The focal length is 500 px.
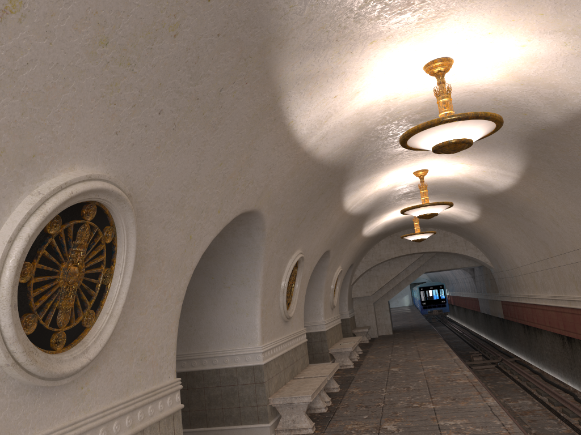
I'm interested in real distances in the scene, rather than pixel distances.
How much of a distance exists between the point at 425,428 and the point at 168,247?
14.3 ft

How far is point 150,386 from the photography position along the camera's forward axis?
3936 mm

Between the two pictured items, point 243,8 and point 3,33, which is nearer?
point 3,33

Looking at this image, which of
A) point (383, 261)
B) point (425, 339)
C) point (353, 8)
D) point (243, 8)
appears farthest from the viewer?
point (383, 261)

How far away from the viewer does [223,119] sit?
12.9 feet

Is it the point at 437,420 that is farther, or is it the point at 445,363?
the point at 445,363

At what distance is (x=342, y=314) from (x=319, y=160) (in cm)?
1301

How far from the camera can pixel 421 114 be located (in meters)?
6.59

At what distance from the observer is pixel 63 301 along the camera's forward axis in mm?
2877

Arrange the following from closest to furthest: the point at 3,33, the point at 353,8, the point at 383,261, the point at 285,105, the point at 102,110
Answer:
the point at 3,33, the point at 102,110, the point at 353,8, the point at 285,105, the point at 383,261

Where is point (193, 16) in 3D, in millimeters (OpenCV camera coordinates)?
(-551, -1149, 2866)

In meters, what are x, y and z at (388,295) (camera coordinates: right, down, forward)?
(4.17, 3.30, 21.31)

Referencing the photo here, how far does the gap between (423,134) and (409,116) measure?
184 centimetres

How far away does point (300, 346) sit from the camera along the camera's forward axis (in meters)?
9.58

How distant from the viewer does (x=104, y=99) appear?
2712 millimetres

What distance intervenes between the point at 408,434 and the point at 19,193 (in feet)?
18.1

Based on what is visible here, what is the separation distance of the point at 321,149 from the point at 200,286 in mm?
2647

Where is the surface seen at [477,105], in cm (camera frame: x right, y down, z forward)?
(238, -143, 640)

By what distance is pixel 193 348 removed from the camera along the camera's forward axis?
7.22 meters

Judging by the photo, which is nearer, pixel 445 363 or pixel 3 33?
pixel 3 33

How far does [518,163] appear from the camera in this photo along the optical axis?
330 inches

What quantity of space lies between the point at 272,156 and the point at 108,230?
2379 mm

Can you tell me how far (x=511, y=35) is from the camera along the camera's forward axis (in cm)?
464
